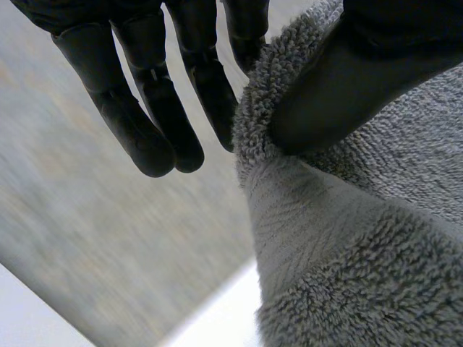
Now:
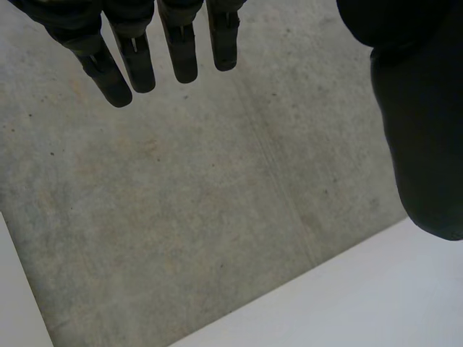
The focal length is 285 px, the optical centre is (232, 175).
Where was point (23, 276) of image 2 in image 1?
[35, 295]
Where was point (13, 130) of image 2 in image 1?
out of view
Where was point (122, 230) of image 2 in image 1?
[121, 217]
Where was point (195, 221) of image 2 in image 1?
[195, 184]
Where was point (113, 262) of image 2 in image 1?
[124, 251]
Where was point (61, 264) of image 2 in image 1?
[69, 270]
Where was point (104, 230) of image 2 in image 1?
[101, 222]
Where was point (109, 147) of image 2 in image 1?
[70, 129]
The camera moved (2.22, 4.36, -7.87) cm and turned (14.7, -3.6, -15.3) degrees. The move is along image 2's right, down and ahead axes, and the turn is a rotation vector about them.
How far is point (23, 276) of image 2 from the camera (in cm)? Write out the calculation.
Same point in image 1: (35, 295)
Lens distortion: small
Without the rotation = (35, 295) rotated by (-14.7, 3.6, 15.3) degrees = (2, 321)
Parallax in y = 321 - 276 = 45 px
Pixels from centre = 321 - 175 = 146 px
Depth = (focal length · move down - pixels from centre · move ahead) / parallax = (285 · 4.36 - 146 · (-7.87)) / 45 = (1242.6 - (-1149.02)) / 45 = 2391.62 / 45 = 53.1 cm
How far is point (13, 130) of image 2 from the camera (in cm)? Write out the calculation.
Same point in image 1: out of view, so can't triangulate
Depth ≈ 58.0 cm
